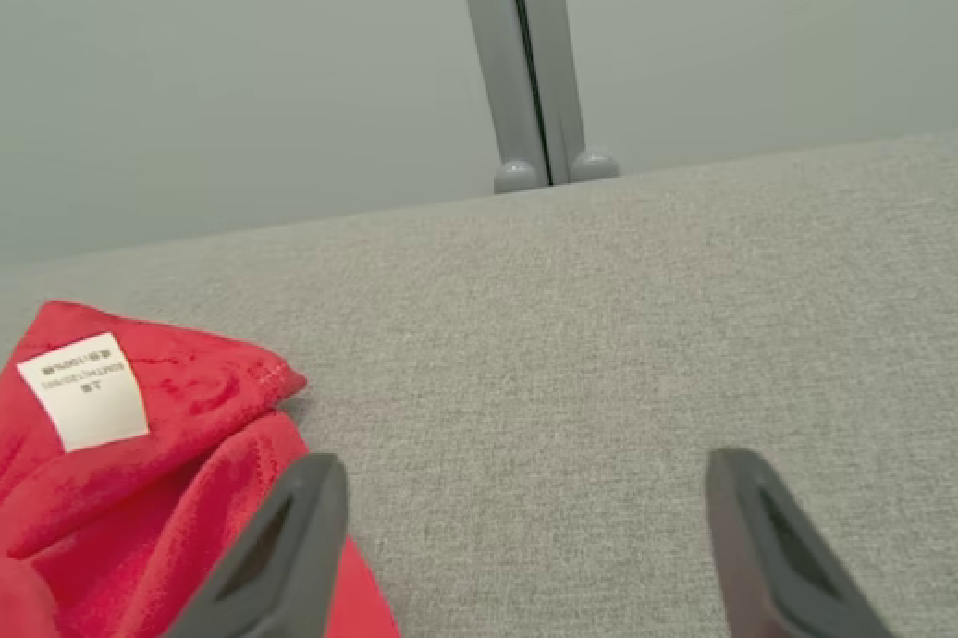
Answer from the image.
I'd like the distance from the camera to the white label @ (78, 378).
It's 0.244 meters away.

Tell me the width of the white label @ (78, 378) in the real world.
Maybe 0.024 meters.

